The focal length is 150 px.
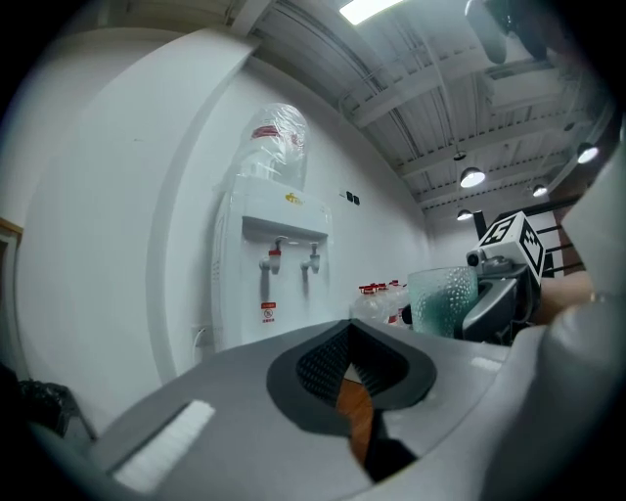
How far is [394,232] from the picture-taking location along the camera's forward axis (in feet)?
7.246

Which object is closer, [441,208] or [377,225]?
[377,225]

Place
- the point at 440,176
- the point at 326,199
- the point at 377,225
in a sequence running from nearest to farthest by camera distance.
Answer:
the point at 326,199
the point at 377,225
the point at 440,176

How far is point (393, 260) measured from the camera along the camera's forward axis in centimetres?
199.4

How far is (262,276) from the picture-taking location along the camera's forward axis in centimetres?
31.4

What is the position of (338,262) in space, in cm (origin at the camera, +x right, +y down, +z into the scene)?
(18.3, 11.6, 116.2)

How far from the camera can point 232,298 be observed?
237mm

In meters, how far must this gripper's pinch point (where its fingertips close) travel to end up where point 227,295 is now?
0.209

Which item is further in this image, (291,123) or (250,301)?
(291,123)

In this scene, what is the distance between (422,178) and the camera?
3.523m

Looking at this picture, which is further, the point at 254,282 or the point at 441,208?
the point at 441,208

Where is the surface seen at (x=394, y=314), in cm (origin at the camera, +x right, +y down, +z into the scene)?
(67.8, 57.4, 112.0)

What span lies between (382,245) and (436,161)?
2790 millimetres

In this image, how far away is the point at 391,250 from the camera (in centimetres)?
199.8

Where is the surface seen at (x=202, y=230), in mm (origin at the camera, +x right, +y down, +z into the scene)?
(-498, -78, 555)

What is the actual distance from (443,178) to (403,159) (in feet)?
6.099

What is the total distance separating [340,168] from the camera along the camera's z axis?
143.9cm

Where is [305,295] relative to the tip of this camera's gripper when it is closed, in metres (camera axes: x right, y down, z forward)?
(-0.036, 0.073, 0.274)

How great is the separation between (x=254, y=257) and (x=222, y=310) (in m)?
0.127

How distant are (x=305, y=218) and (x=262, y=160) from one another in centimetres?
22.2

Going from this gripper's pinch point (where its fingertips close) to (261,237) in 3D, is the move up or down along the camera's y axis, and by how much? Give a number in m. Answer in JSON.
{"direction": "up", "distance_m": 0.079}

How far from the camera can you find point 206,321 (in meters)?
0.499

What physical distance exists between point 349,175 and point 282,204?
4.806 feet

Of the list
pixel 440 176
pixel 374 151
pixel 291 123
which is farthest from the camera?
pixel 440 176

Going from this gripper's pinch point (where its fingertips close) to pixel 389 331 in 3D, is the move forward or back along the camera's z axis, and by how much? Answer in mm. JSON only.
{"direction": "back", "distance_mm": 31}

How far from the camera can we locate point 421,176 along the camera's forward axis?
3.432m

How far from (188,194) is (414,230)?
162.04 inches
